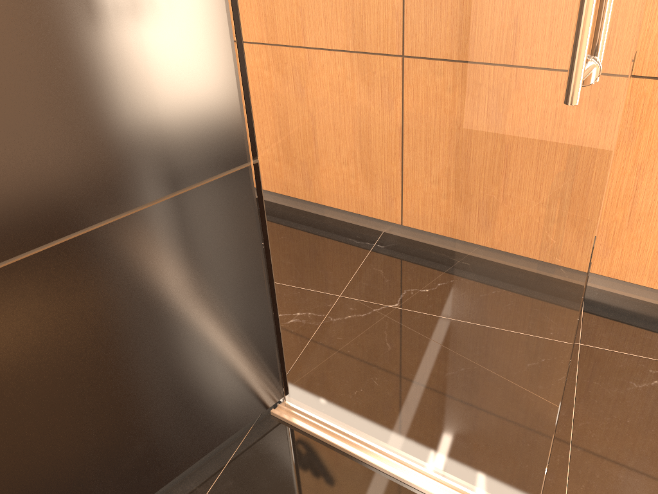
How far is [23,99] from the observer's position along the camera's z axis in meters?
1.08

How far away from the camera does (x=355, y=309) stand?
61.4 inches

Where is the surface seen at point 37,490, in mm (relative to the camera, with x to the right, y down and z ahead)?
(-713, 595, 1395)

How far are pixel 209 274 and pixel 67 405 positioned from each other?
1.54 ft

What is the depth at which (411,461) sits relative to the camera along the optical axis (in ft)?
5.69

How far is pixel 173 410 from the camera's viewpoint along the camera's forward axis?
5.36 ft

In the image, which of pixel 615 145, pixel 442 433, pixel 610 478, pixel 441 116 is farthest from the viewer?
pixel 610 478

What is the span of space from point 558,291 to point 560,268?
54mm

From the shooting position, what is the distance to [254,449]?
6.14 feet

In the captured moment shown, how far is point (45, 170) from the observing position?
1156mm

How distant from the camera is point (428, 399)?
1.56 metres

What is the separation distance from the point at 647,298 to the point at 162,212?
6.69 feet

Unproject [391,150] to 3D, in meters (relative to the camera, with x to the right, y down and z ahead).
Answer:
(0.14, -0.21, 1.25)

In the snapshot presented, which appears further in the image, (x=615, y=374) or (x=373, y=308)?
(x=615, y=374)

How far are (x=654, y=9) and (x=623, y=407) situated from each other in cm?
133

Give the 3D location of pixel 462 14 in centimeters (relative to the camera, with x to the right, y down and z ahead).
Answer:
(24, -42, 103)

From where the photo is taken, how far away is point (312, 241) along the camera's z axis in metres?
1.53

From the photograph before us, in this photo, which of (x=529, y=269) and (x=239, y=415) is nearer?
(x=529, y=269)

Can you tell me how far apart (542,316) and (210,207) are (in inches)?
33.4

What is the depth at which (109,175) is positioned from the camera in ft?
4.12

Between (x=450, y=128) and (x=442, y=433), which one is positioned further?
(x=442, y=433)

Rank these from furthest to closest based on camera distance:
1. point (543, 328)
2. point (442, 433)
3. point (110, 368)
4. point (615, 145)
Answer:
point (442, 433), point (110, 368), point (543, 328), point (615, 145)

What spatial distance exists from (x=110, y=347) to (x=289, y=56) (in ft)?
2.70
